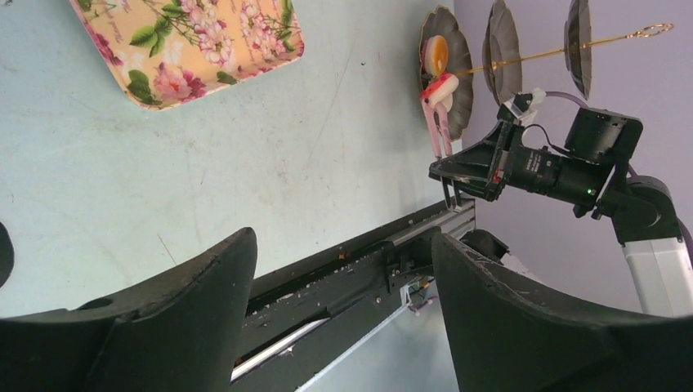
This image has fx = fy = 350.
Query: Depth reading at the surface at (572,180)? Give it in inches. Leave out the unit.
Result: 17.0
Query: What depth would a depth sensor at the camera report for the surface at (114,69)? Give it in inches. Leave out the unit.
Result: 10.3
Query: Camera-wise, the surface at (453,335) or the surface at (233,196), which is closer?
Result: surface at (453,335)
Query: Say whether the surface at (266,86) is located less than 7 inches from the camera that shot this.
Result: No.
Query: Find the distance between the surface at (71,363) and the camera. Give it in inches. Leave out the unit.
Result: 2.1
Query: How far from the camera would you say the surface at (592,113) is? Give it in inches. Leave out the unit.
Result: 16.1
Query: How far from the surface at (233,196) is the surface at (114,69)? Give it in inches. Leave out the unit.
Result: 5.8
